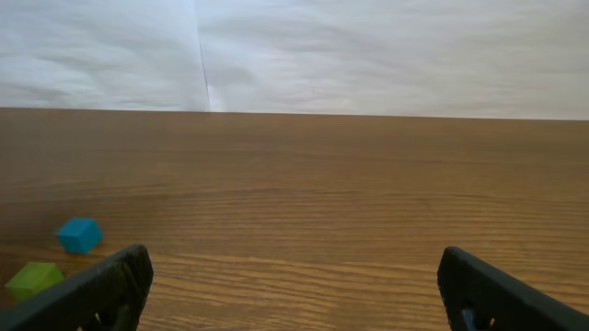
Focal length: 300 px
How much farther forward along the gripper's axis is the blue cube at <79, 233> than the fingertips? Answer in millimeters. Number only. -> 165
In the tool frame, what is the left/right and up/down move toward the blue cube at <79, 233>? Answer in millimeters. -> 226 left, then 134 down
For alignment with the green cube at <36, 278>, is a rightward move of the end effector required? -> no
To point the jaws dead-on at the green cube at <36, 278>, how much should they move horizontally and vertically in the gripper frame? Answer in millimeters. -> 227 left, then 135 down
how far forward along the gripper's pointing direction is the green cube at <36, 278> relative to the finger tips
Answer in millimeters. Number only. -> 108
